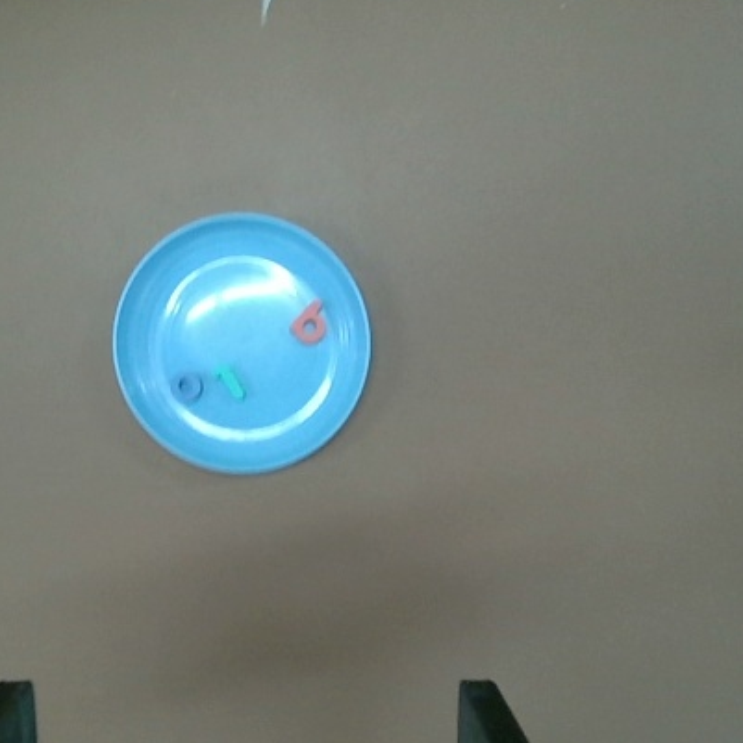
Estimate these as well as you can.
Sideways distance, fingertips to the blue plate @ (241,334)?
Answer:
left: 1.3 in
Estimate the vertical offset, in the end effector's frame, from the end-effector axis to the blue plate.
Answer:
up: 3.9 in
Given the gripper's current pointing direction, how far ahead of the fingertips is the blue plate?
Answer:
~16.4 in
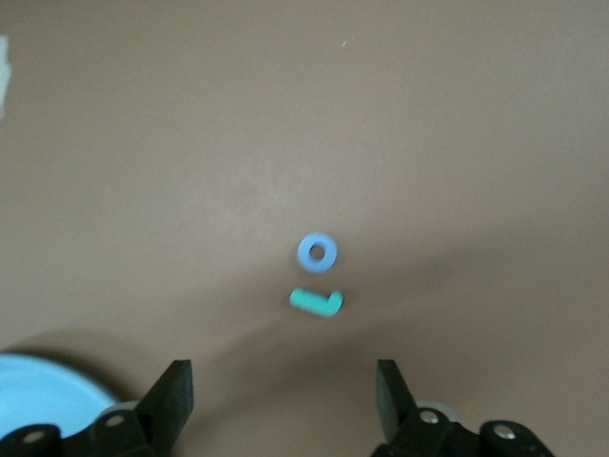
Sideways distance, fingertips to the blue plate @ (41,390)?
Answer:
left: 6.4 in
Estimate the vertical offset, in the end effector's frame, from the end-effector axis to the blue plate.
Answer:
down: 1.8 in
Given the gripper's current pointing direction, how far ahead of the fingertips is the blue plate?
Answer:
~2.7 in
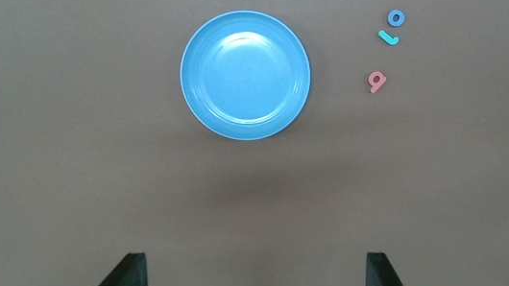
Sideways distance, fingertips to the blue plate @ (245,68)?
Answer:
left: 1.9 in
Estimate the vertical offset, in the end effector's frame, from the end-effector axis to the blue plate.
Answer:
up: 4.2 in
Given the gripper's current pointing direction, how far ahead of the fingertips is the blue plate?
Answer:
~16.9 in
